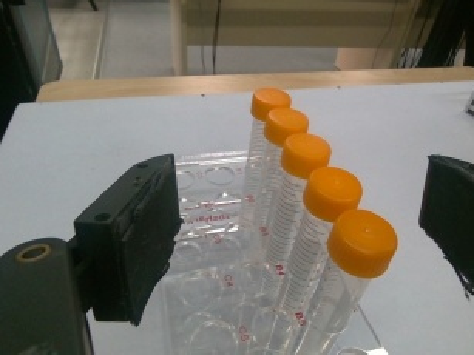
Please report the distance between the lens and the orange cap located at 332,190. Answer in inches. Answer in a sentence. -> That's 4.8 inches.
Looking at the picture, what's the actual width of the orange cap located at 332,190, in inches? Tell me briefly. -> Best guess: 0.8 inches.
